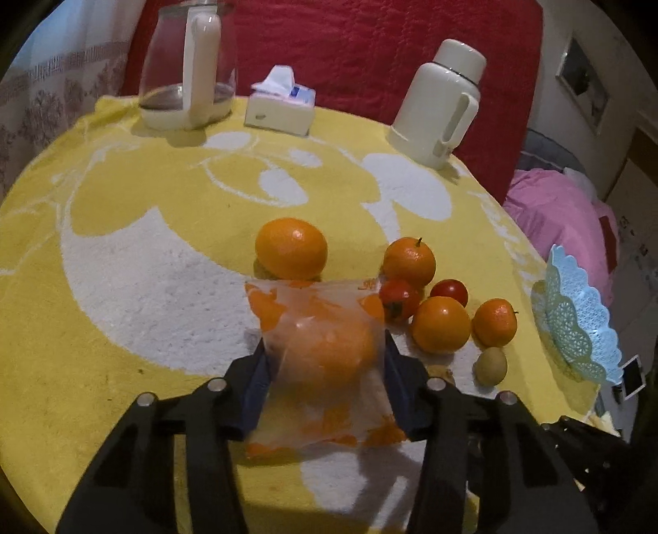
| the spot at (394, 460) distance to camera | 10.4 cm |
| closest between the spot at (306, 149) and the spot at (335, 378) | the spot at (335, 378) |
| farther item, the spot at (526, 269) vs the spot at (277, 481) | the spot at (526, 269) |
